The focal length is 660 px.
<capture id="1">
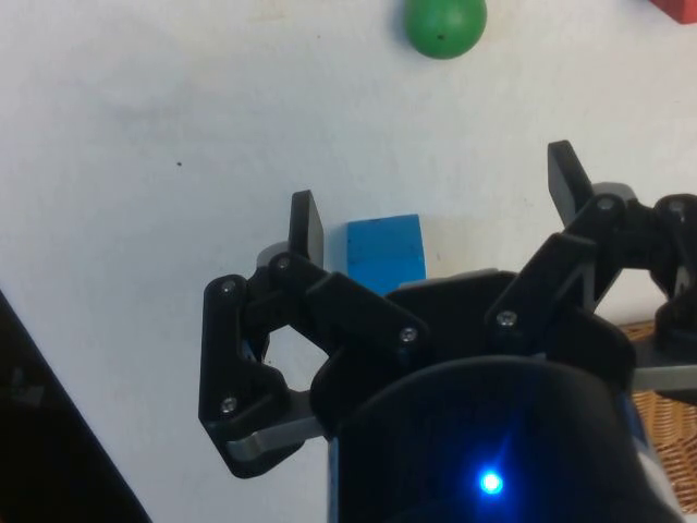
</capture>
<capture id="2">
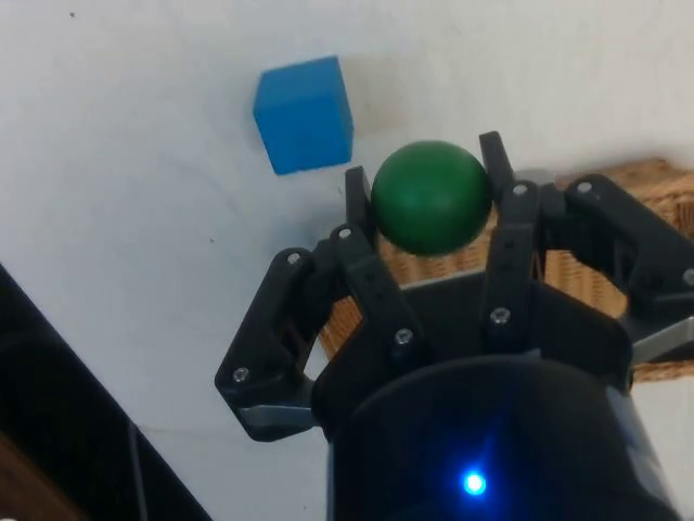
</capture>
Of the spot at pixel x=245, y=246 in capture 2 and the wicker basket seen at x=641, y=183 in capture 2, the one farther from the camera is the spot at pixel x=245, y=246 in capture 2.
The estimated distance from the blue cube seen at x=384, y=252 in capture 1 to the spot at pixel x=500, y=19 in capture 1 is 15.1 cm.
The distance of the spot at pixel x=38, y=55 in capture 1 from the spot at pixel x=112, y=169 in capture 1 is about 7.9 cm.
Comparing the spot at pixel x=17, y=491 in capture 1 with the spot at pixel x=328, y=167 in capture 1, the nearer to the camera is the spot at pixel x=328, y=167 in capture 1.
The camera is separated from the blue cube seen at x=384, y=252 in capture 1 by 42.5 cm.
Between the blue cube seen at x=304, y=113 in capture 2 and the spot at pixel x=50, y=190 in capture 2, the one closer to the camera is the blue cube seen at x=304, y=113 in capture 2.
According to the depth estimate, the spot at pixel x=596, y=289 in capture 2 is 51.8 cm from the camera.
